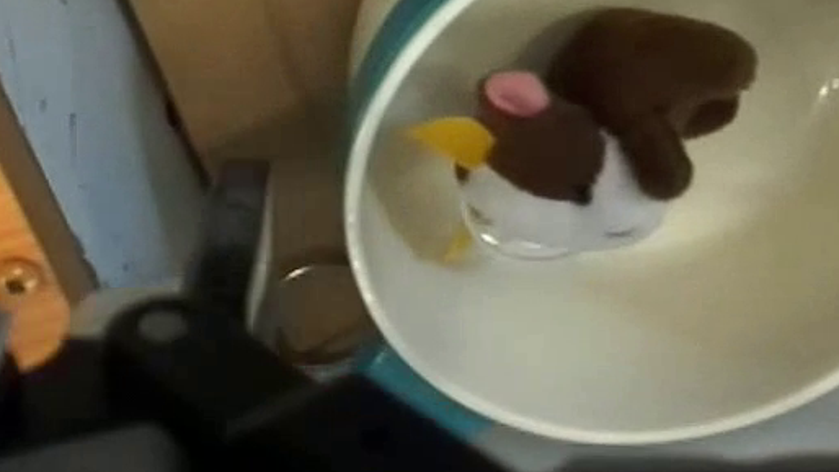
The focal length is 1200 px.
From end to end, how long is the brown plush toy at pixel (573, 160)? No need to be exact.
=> 68 millimeters
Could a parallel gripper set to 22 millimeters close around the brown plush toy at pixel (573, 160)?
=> nope
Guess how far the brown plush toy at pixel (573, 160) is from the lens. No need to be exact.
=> 242 millimeters
